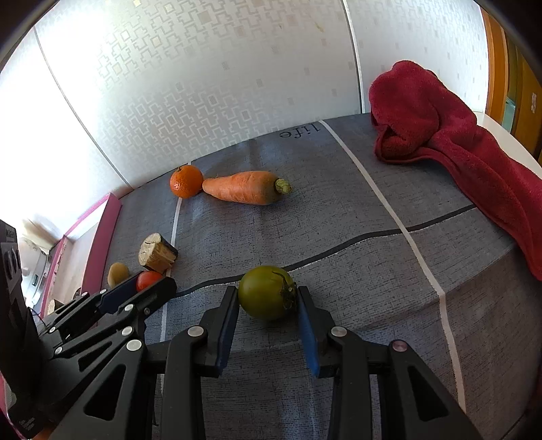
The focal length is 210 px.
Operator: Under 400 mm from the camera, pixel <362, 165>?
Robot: yes
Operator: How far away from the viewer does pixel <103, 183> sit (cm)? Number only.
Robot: 27.6
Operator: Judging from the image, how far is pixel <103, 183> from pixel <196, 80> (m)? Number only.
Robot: 0.240
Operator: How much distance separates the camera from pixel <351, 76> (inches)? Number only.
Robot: 7.9
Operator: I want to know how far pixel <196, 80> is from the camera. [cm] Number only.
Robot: 19.0
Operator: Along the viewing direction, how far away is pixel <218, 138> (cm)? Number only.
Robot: 26.2
